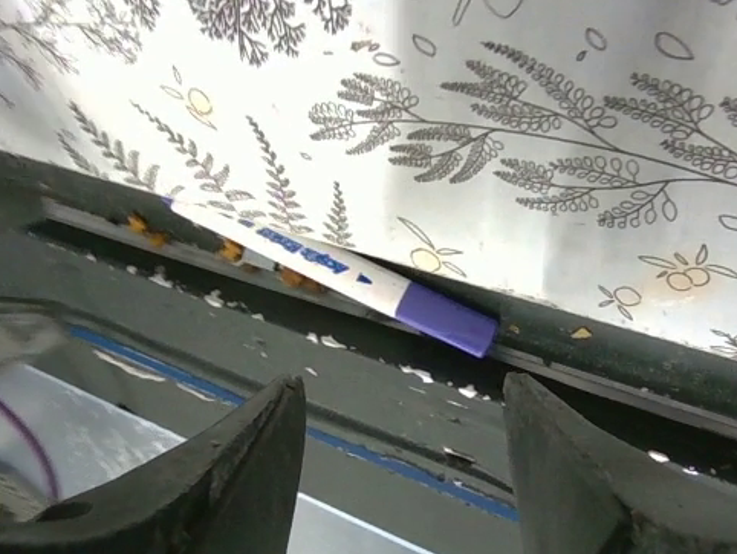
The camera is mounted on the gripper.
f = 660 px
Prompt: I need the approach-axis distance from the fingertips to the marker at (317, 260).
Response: 2.5 in.

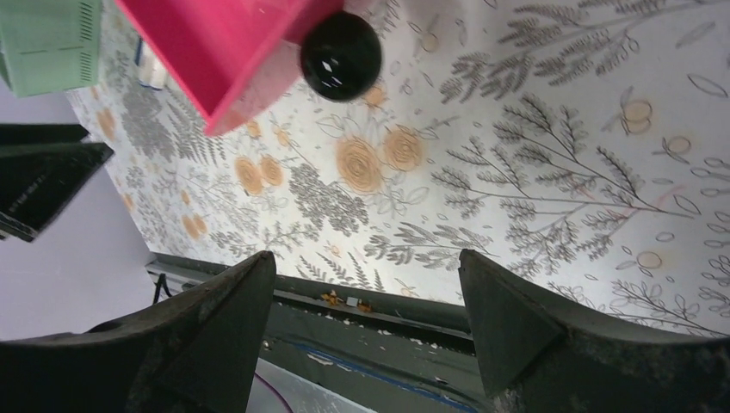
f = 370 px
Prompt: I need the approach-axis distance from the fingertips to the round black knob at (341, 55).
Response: 1.5 in.

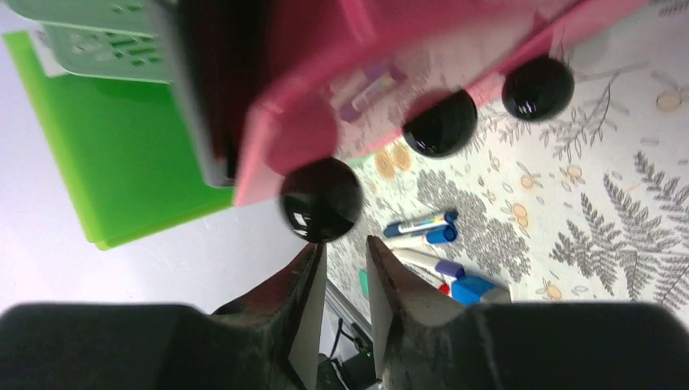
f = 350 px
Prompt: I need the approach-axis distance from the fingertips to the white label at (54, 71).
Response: 10.2 in.

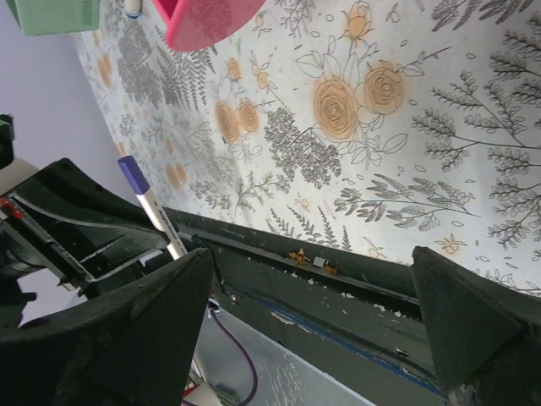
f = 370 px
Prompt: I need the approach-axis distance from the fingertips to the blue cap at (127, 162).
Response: 4.9 in.

